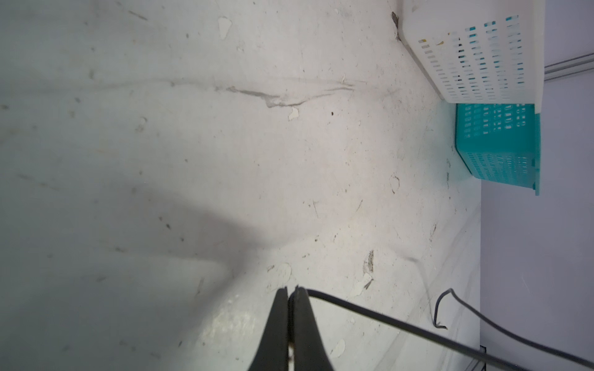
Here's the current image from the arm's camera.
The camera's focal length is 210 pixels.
What is the distance between the camera and the surface at (135,89) (centimetres)? 8.1
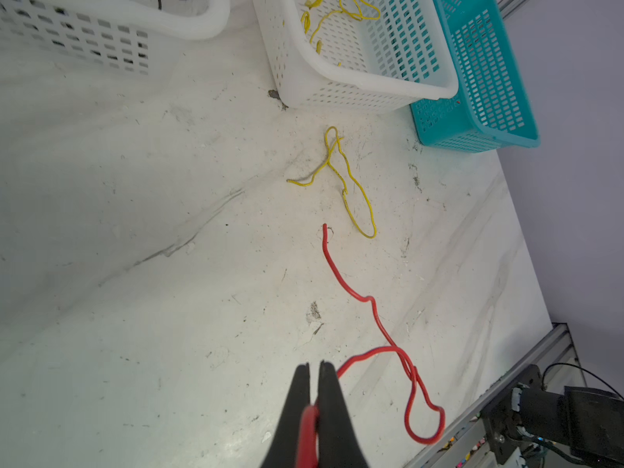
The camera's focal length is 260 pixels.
What is the distance between the camera and the surface at (542,40) (centimetres)? 59.6
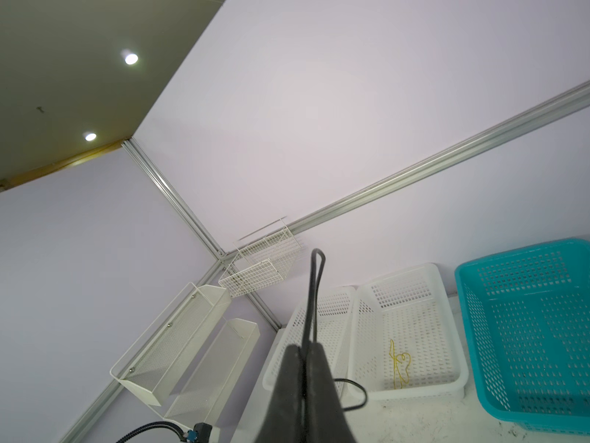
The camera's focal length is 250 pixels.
What is the distance between the camera and the surface at (455,154) (centimetres)? 54.7
